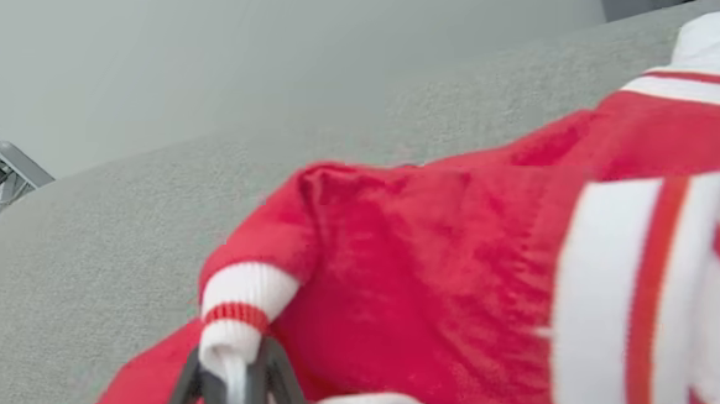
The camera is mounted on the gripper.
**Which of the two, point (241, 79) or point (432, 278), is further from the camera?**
point (241, 79)

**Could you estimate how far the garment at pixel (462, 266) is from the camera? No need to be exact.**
Around 143 millimetres.

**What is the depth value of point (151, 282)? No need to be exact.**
I'd say 323 millimetres.

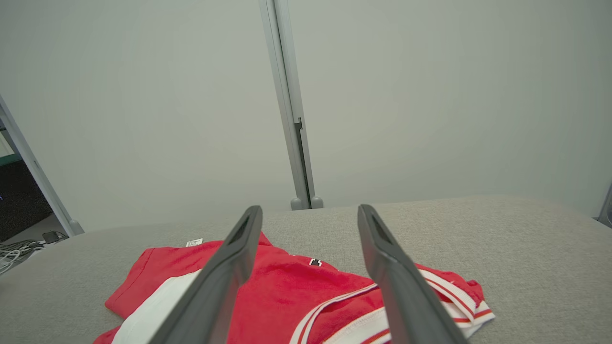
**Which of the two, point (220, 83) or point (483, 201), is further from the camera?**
point (220, 83)

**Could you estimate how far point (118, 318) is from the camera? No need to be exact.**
Around 265 millimetres.

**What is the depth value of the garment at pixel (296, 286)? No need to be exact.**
I'd say 248 millimetres.

